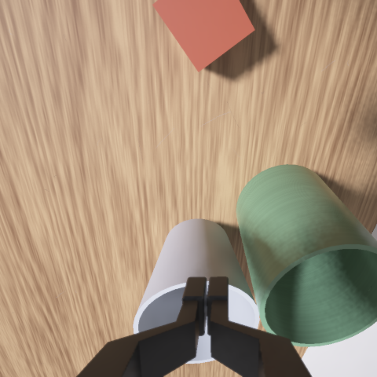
Between the cup @ (194, 258) and the spot at pixel (131, 220), the nearer to the camera turns out to be the cup @ (194, 258).
Weighing the spot at pixel (317, 5) against the block @ (205, 26) for camera distance, the nearer is the block @ (205, 26).
The distance from the camera to the mug @ (322, 283) comes out to 0.203 meters.
The distance between the lens and the spot at pixel (329, 95) is 0.193 meters.
Going straight from the spot at pixel (324, 31) to the mug @ (322, 283) covers 0.183 meters.
The scene depth at the spot at pixel (142, 32) is 0.182 meters.
The spot at pixel (304, 324) appears at a camera distance of 0.180 meters.
